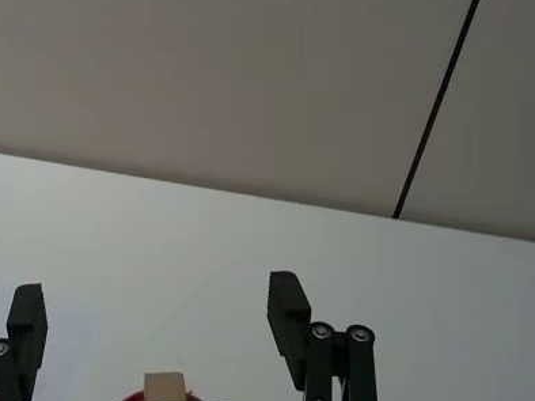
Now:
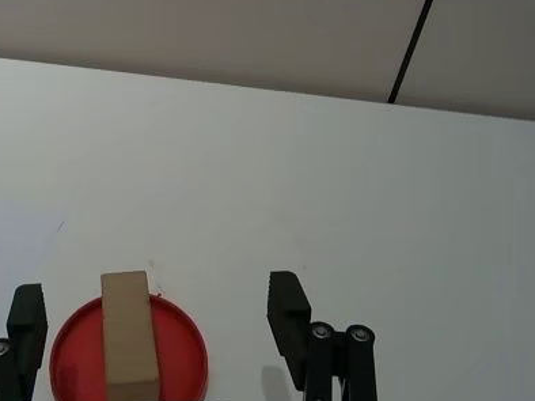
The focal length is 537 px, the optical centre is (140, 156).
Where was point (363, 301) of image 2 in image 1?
out of view
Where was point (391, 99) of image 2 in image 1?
[396, 215]
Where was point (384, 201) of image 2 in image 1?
[389, 312]
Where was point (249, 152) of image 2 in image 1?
[267, 261]
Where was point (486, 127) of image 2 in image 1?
[483, 244]
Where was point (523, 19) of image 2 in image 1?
[510, 152]
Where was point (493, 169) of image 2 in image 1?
[489, 285]
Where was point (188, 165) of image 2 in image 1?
[212, 270]
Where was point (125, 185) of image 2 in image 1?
[156, 287]
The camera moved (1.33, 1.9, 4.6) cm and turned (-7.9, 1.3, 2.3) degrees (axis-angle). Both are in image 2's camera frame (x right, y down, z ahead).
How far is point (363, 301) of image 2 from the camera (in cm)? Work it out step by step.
Same point in image 1: out of view, so can't triangulate
Estimated depth ≈ 25.3 cm
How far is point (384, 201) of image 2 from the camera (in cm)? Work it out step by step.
Same point in image 1: (389, 312)
Lens distortion: small
With the camera's turn undone = (389, 312) rotated by (7.9, -1.3, -2.3) degrees = (372, 224)
Shift in y = 224 - 201 = 23 px
Pixels from centre = 224 - 156 = 68 px
Depth = (focal length · move down - pixels from centre · move ahead) / shift = (537 · 1.9 - 68 · 4.6) / 23 = (1020.3 - 312.8) / 23 = 707.5 / 23 = 30.8 cm
